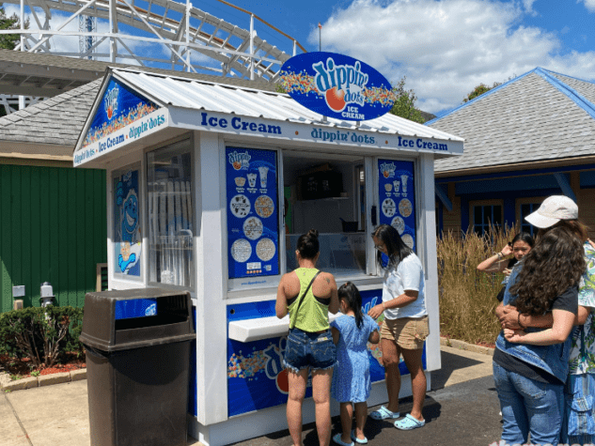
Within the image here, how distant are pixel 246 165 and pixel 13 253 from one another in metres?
4.26

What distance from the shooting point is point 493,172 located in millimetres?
9559

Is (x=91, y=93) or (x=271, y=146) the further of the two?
(x=91, y=93)

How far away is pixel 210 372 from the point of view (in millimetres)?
4358

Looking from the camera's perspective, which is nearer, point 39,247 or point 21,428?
point 21,428

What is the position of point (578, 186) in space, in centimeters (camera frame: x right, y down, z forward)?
(483, -63, 889)

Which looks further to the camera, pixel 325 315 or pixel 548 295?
pixel 325 315

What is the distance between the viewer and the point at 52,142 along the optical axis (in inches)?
286

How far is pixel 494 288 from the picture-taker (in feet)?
27.3

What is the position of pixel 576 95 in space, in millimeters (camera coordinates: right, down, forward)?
(5855, -2681, 10860)

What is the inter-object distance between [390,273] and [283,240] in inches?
41.7

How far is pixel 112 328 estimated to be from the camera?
4.04 metres

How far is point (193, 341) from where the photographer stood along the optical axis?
449 cm

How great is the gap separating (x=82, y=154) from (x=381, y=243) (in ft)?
11.9

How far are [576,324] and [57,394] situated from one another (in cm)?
554

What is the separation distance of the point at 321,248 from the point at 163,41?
17.8 meters

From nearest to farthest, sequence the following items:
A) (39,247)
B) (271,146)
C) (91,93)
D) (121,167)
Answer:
(271,146) → (121,167) → (39,247) → (91,93)

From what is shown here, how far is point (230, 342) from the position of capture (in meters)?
4.50

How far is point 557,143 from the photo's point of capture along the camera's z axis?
917 cm

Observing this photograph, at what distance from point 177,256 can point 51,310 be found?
2829 millimetres

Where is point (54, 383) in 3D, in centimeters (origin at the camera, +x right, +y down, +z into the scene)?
(-296, 196, 641)

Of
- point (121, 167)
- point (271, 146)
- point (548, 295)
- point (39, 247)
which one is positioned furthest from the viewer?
point (39, 247)

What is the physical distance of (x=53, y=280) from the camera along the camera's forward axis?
24.2 ft
